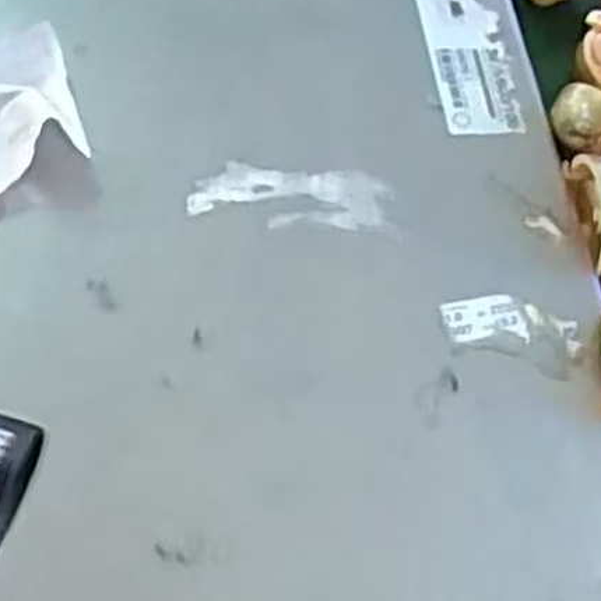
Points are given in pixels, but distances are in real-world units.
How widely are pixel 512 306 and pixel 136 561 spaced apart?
0.142m

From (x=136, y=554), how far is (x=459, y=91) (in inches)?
8.03

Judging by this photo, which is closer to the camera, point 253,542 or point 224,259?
point 253,542

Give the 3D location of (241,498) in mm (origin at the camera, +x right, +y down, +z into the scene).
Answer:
(-16, 55, 306)

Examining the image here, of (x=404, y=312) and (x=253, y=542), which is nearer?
(x=253, y=542)

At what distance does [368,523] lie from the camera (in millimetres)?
307

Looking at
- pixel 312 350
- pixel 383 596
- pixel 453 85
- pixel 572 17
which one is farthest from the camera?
pixel 572 17

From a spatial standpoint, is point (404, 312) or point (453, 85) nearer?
point (404, 312)

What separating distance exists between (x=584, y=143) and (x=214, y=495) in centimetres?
18.8

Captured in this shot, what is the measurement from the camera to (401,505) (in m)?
0.311

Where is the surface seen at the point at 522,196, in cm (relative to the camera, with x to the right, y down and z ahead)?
(8.0, -3.8, 37.3)

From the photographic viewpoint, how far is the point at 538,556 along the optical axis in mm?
308

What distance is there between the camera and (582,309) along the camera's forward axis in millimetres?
350

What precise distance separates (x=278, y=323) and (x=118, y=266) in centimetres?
5.4

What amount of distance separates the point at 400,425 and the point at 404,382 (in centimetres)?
1.4

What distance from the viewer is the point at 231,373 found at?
0.326 meters

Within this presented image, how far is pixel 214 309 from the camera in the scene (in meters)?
0.334

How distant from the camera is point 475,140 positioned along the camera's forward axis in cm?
37.9

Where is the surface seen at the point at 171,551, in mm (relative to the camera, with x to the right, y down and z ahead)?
(-34, 67, 296)

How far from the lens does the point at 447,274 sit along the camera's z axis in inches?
13.71

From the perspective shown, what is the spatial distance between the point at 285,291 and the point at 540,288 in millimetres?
86

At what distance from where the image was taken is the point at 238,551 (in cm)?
29.9

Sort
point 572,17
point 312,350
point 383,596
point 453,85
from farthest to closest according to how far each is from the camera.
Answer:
point 572,17 > point 453,85 > point 312,350 > point 383,596
